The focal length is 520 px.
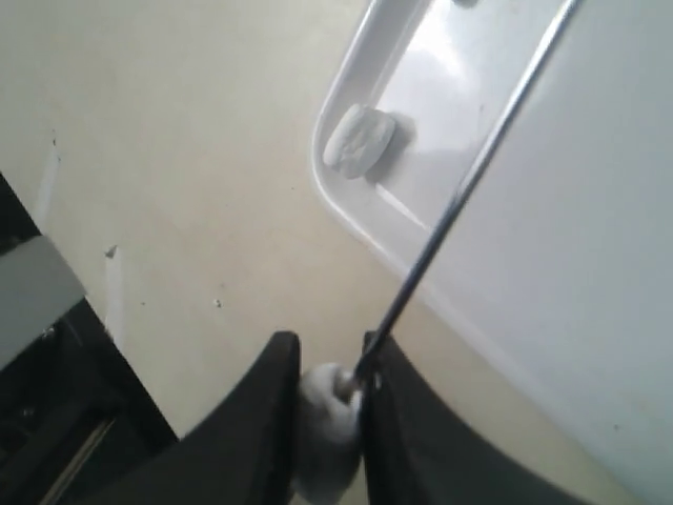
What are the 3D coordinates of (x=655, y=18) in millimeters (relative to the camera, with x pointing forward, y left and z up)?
(142, -87, 57)

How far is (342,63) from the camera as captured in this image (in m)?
0.197

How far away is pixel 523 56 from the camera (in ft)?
0.538

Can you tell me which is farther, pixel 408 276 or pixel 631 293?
pixel 408 276

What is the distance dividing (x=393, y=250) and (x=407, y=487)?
0.434ft

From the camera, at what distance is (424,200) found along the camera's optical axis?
188 millimetres

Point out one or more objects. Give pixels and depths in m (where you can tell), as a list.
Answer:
- tray [588, 209]: 0.154 m
- skewer [463, 199]

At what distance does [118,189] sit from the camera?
316 millimetres

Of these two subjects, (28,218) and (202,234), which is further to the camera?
(28,218)

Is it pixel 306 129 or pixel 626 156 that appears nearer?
pixel 626 156

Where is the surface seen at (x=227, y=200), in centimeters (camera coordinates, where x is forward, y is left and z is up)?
(25.5, 5.3, 1.4)

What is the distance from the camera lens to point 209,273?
26.4 cm

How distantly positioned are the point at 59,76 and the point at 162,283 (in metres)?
0.179

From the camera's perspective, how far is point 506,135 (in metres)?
0.168

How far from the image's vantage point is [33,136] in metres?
0.385

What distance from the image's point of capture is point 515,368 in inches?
6.57

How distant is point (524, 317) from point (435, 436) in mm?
102

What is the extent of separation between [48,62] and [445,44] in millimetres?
311
